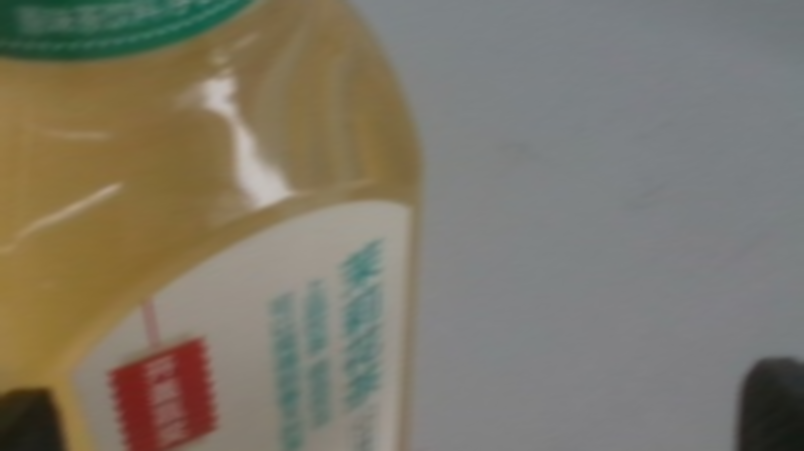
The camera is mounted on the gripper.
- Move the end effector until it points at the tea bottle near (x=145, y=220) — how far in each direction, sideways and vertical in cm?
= left by 3.2; up by 1.7
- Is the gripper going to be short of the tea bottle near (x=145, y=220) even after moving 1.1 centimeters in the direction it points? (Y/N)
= Y.
